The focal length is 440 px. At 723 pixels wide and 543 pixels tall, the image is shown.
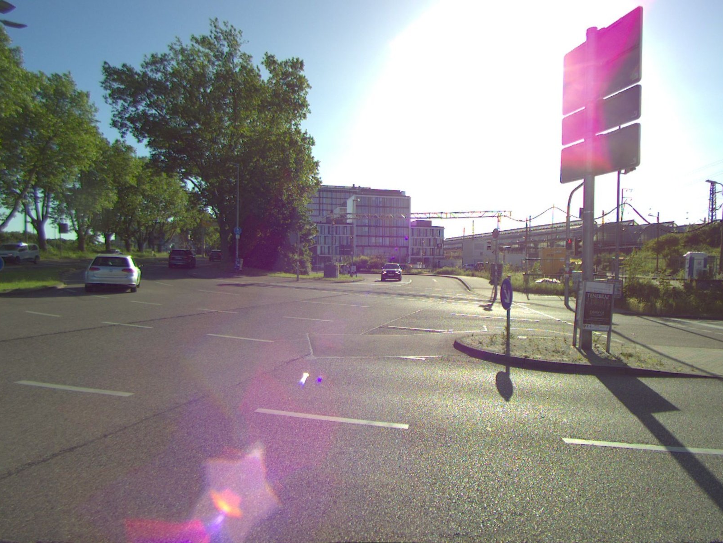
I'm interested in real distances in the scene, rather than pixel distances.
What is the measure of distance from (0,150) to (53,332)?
4986cm

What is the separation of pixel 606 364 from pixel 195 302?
38.3ft

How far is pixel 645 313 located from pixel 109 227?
8107 cm

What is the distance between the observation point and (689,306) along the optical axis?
61.4 feet

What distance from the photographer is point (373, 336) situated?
904cm

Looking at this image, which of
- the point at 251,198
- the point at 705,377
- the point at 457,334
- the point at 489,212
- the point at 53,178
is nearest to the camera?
the point at 705,377

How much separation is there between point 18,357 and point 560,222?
21.5 meters

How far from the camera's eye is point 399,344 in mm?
8460

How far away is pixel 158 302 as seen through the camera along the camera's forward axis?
13.5 m

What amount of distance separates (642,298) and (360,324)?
15.7 meters

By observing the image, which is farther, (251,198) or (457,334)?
(251,198)

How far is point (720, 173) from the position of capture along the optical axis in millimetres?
30334

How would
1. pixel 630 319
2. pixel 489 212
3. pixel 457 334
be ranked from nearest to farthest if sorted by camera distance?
pixel 457 334, pixel 630 319, pixel 489 212

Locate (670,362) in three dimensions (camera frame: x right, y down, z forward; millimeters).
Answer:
(5272, 1484, 7389)

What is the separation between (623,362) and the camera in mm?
7011

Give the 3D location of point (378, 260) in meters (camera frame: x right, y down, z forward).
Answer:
(3.10, -1.77, 77.66)

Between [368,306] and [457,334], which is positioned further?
[368,306]

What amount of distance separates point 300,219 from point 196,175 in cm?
1129

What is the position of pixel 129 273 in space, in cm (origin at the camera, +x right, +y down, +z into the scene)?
(-871, 9, 1706)

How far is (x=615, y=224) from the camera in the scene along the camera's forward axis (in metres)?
21.3

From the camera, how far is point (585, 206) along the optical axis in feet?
27.0

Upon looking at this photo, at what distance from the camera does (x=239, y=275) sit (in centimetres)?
3300

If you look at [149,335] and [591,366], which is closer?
[591,366]
